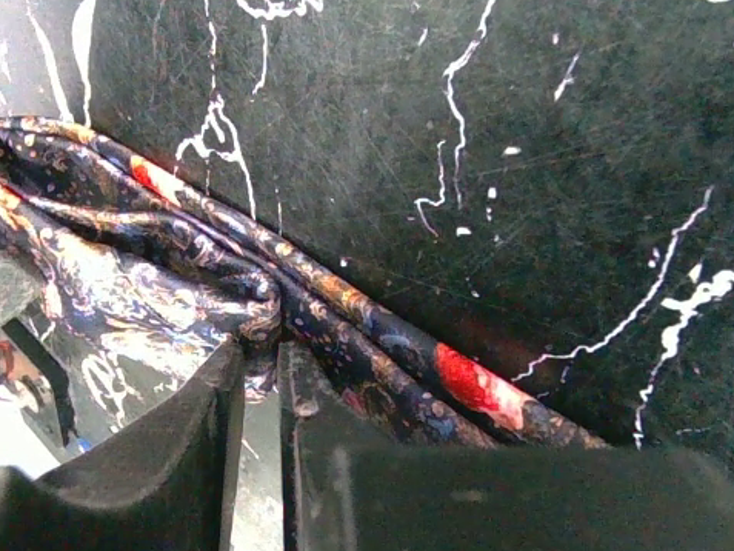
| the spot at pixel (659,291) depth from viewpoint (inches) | 3.6 |
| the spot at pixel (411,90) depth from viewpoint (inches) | 4.0 |
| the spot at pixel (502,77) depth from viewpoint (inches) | 3.6 |
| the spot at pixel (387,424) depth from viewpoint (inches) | 5.2 |
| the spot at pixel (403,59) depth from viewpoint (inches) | 3.9 |
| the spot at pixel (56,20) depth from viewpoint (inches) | 6.0 |
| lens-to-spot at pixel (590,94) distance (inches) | 3.4 |
